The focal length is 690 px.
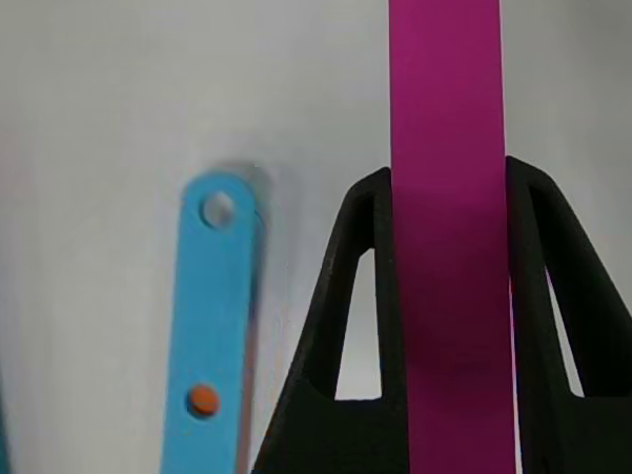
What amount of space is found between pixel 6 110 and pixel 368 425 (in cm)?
16.3

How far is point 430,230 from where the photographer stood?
4.74 inches

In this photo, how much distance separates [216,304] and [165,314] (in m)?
0.02

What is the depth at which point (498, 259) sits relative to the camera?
118 millimetres

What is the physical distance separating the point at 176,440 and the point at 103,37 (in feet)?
0.37

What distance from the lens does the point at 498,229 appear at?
0.12 m

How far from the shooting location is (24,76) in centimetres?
20.3

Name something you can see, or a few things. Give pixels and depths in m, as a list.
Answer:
- pink strip (443,41): 0.121 m

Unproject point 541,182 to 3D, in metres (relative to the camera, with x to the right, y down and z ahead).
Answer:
(0.040, -0.010, 0.118)

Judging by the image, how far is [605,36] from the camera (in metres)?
0.17

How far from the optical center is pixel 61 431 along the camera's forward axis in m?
0.20

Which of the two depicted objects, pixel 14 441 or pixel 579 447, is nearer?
pixel 579 447

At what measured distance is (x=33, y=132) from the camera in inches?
7.98

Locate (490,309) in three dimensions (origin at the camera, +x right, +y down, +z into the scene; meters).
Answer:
(0.031, 0.013, 0.118)

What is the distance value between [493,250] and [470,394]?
0.084 ft

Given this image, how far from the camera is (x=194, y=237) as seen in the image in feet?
0.59

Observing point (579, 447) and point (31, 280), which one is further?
point (31, 280)
